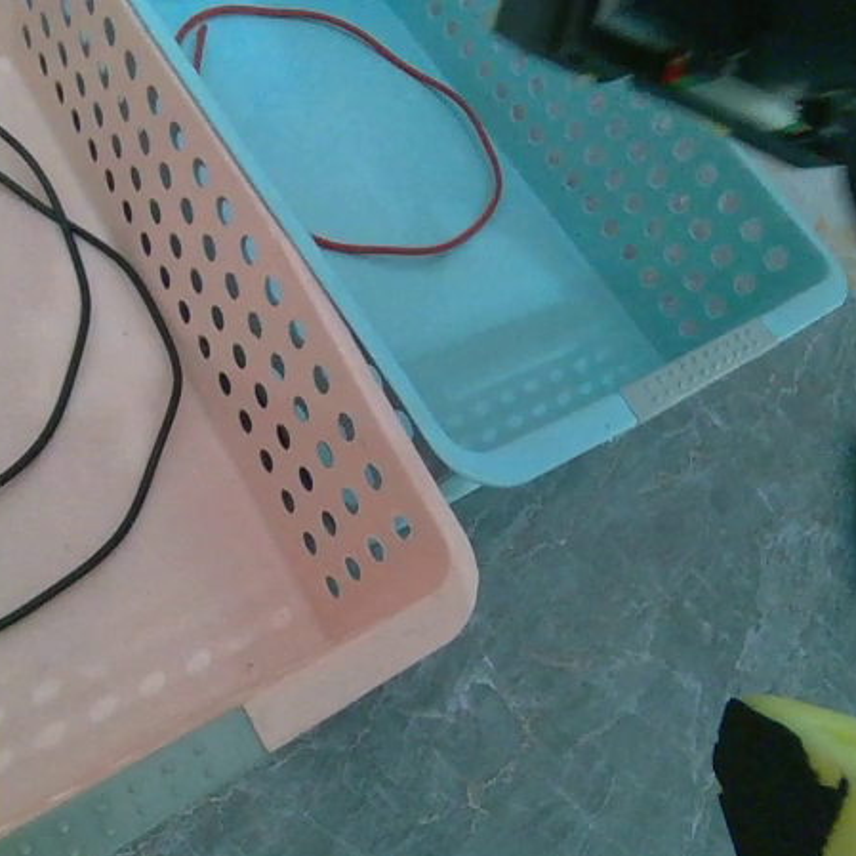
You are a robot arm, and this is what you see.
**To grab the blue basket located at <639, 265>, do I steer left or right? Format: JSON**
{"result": "right"}

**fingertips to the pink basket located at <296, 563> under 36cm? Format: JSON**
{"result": true}

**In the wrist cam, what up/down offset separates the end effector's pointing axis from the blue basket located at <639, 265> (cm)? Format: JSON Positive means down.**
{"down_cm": -0.3}

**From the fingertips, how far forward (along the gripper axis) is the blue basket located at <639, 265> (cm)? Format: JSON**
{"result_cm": 27.9}

